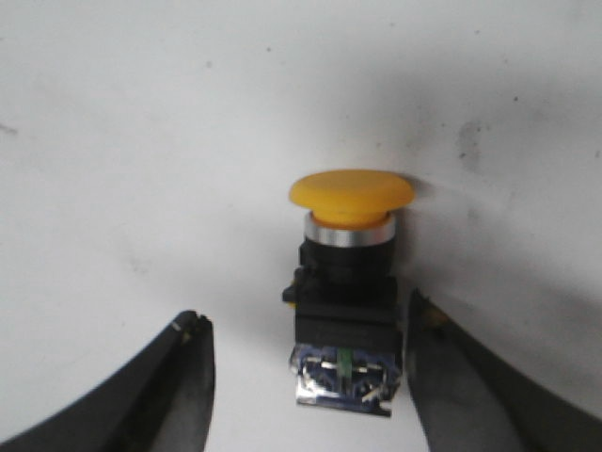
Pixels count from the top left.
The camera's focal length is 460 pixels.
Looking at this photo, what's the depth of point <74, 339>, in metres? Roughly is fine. 0.21 metres.
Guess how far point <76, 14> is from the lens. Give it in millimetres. 171 millimetres.
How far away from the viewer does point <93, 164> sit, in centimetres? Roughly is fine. 18 centimetres.
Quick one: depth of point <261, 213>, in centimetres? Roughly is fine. 17 centimetres.
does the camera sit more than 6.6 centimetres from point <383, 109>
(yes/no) Yes.
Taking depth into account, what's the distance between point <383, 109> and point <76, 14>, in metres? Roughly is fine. 0.12 metres.
